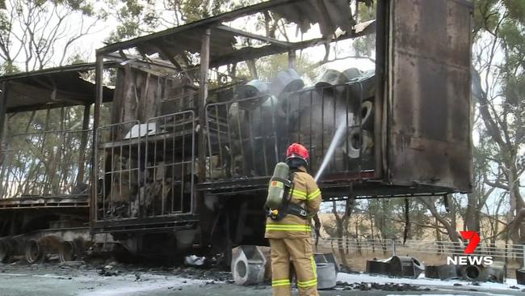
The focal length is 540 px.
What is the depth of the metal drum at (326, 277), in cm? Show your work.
Opposite edges: (326, 262), (326, 289)
Actual span ≈ 33.5 cm
Apparent span = 289 - 262 = 27 px
Depth = focal length * actual span / apparent span = 540 * 33.5 / 27 = 670.0 cm
